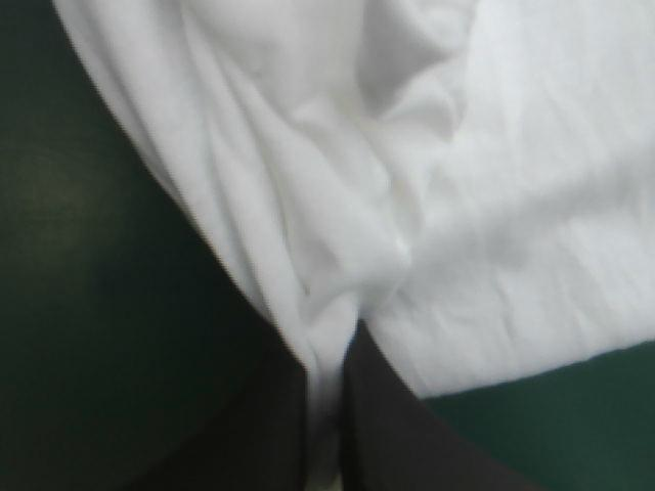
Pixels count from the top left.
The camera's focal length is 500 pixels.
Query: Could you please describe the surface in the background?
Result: A plain dark green surface
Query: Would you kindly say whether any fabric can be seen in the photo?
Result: Yes, there is.
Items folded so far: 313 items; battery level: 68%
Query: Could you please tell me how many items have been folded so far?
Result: 313 items
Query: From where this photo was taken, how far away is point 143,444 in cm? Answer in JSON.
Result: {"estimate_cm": 11.8}
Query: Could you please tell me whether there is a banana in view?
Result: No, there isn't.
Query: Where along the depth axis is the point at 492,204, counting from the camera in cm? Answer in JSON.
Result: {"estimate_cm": 10.4}
